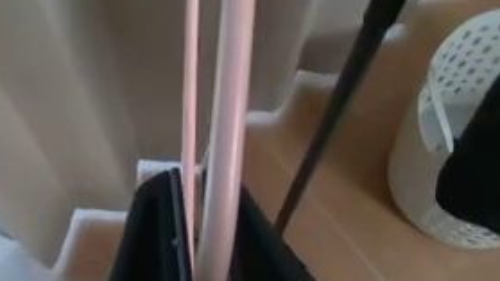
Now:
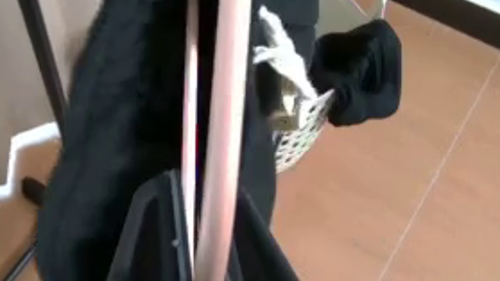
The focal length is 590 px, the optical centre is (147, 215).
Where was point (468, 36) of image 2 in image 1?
out of view
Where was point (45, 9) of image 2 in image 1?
[313, 12]
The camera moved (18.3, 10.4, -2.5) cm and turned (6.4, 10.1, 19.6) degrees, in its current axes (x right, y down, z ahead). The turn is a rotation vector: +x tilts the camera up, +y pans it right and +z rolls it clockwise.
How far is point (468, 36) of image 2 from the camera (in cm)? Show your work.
Same point in image 1: out of view, so can't triangulate
Depth: about 148.0 cm
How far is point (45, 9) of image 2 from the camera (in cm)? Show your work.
Same point in image 1: (313, 12)
Lens distortion: small
Corrected for the turn = (313, 12) rotated by (-6.4, -10.1, -19.6) degrees = (142, 62)
Disparity in x = 142 - 45 = 97 px
Pixels from centre = 142 - 147 = -5 px
Depth = (focal length * move right - pixels from centre * move ahead) / disparity = (590 * 18.3 - (-5) * (-2.5)) / 97 = (10797 - 12.5) / 97 = 10784.5 / 97 = 111.2 cm
